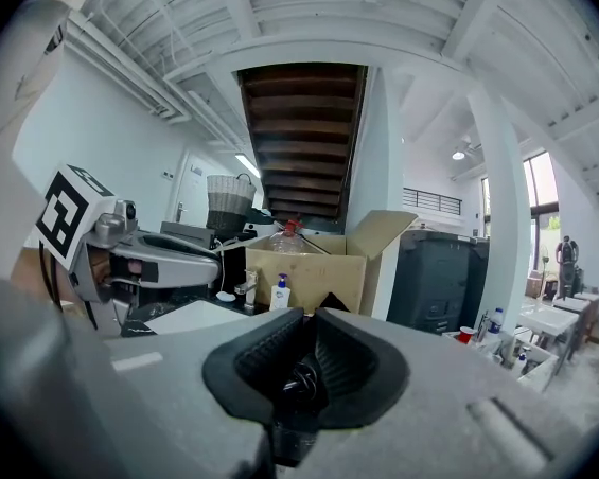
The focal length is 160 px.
From where the camera stands, is point (186, 162) or point (256, 114) closer? Answer in JSON.

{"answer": "point (256, 114)"}

is point (317, 173) further away than 3 m from cam
Answer in JSON.

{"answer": false}

From where this photo was taken, how far away is point (216, 169)? I need it in meters. Answer in JSON.

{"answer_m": 3.0}

Is point (292, 207) further back in the scene than point (175, 322)? Answer in JSON.

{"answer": true}

